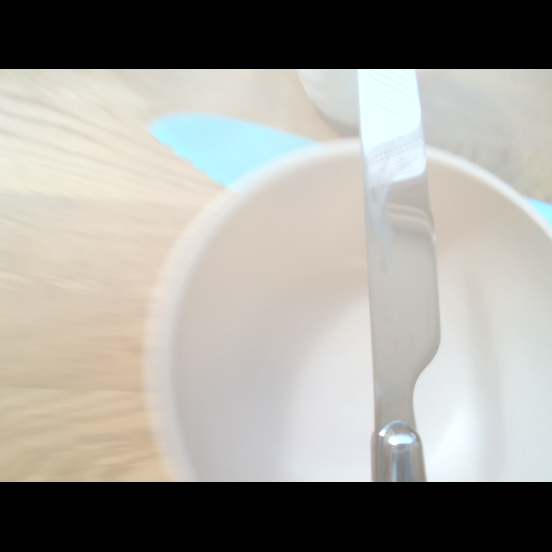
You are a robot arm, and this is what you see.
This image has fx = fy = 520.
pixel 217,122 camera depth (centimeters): 25
